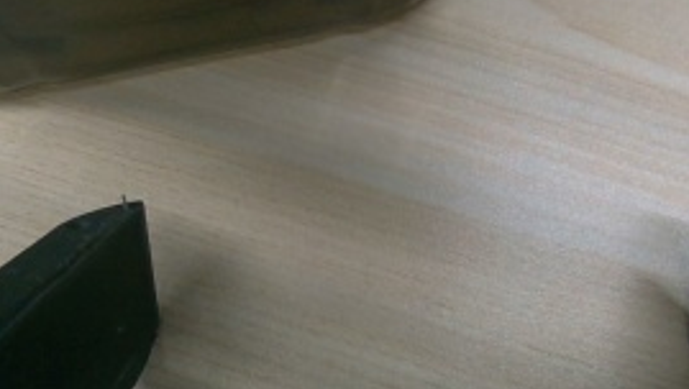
Depth of the spot at pixel (354,226) from the viewer in cm? A rough figure will do.
around 11 cm
Guess how far the spot at pixel (562,154) is from the lens. (Unit: cm) A rough figure will do.
around 11 cm
depth of the spot at pixel (656,154)
(Unit: cm) A rough figure will do.
around 11 cm
From this vantage point, how far off is the spot at pixel (116,75) in cm? A rough figure will do.
around 12 cm
Quick one: depth of the spot at pixel (426,285) in cm? A rough figure will do.
around 10 cm
